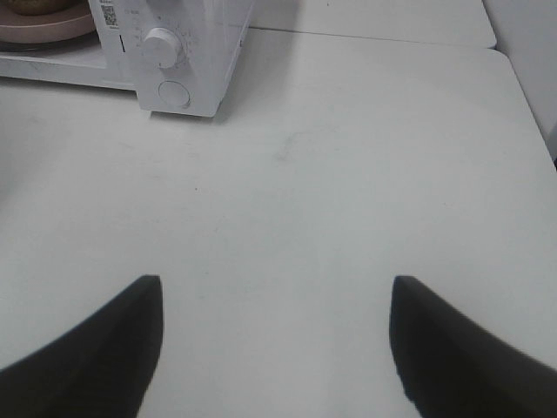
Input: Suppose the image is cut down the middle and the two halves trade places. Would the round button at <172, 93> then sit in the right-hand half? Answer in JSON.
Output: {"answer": "yes"}
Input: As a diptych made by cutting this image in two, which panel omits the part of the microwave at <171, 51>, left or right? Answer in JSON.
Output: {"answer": "right"}
